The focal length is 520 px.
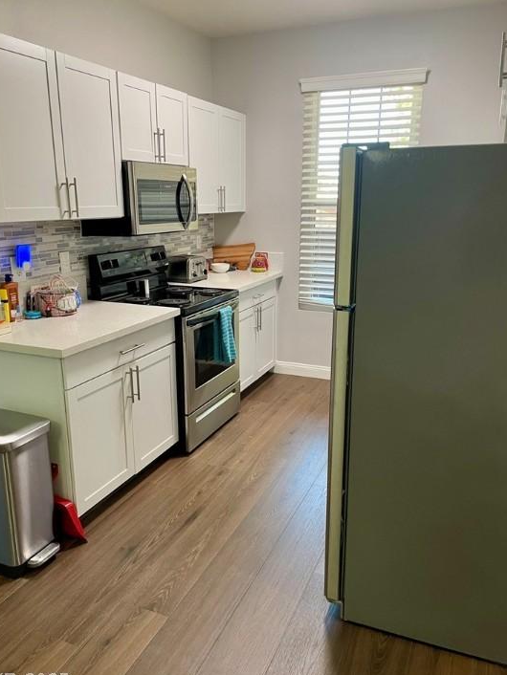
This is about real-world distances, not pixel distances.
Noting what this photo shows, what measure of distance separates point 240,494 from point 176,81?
2.96 metres

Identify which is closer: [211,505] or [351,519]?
[351,519]

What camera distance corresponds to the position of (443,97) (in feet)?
12.1

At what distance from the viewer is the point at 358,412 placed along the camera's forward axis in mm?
1741

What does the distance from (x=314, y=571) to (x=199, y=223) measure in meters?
2.97

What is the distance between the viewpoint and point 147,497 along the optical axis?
2.68 metres

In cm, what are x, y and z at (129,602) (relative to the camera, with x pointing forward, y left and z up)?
(198, 47, -100)

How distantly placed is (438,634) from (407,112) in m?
3.36

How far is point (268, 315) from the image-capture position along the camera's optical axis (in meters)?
4.25

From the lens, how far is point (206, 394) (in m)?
3.20

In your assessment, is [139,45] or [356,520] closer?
[356,520]

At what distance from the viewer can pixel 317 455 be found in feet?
10.3

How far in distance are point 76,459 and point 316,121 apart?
312cm

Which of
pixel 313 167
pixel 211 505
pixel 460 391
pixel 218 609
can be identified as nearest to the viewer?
pixel 460 391

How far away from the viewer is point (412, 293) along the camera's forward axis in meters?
1.60

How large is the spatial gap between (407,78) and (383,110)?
0.84ft

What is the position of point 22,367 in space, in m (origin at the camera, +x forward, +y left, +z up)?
(2.21, 0.98, -0.13)

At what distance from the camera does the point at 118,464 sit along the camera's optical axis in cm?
253

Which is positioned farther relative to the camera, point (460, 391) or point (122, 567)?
point (122, 567)

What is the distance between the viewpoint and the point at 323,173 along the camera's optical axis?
4.16m

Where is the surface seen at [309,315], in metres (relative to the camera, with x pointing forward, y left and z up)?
(4.44, -0.47, 0.18)

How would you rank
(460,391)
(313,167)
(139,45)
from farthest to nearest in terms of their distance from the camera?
(313,167), (139,45), (460,391)

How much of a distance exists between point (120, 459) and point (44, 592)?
2.19 ft
